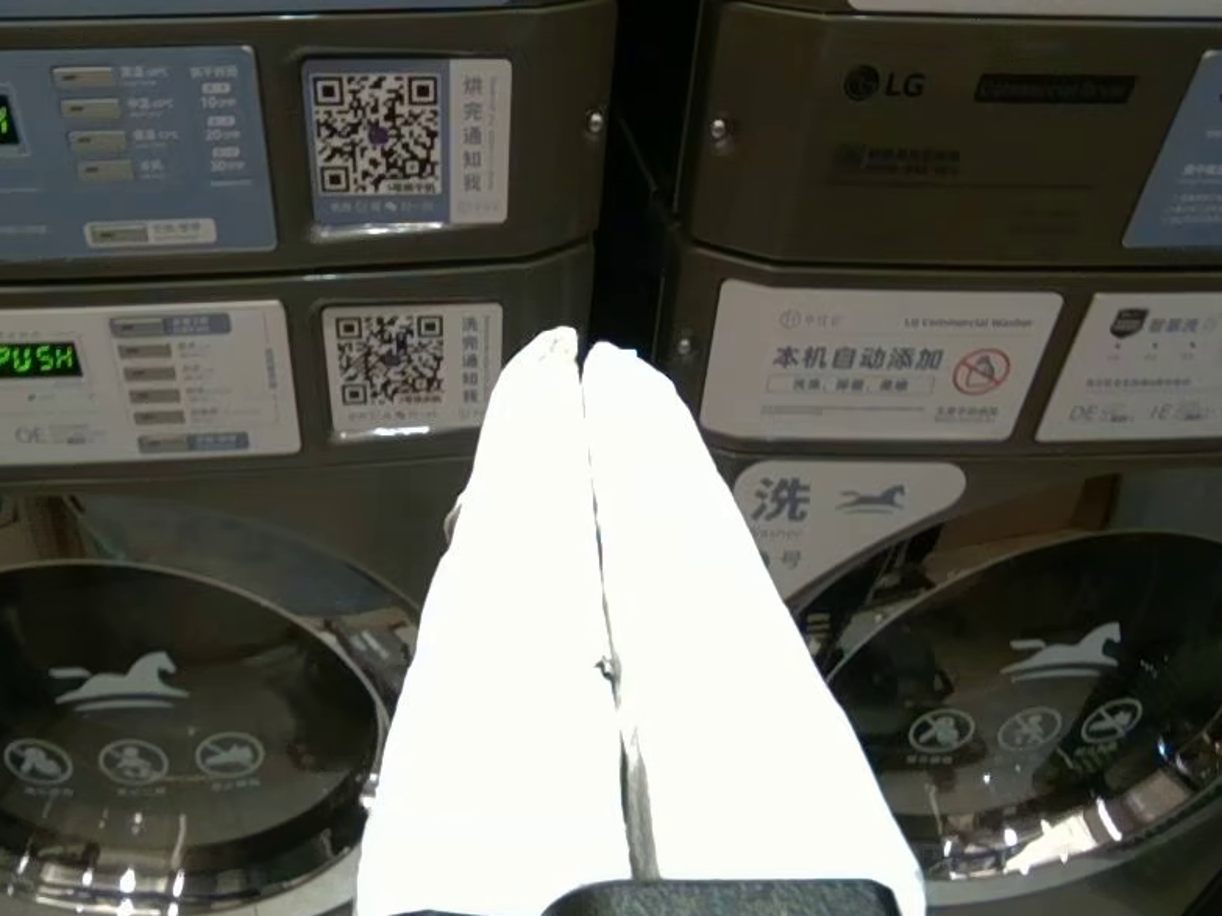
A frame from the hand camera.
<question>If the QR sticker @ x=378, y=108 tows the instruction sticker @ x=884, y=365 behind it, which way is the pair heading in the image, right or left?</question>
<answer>left</answer>
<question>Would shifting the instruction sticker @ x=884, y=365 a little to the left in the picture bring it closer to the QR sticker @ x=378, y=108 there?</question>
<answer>yes</answer>
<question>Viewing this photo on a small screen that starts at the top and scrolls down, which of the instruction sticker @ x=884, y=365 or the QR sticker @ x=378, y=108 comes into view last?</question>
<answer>the instruction sticker</answer>
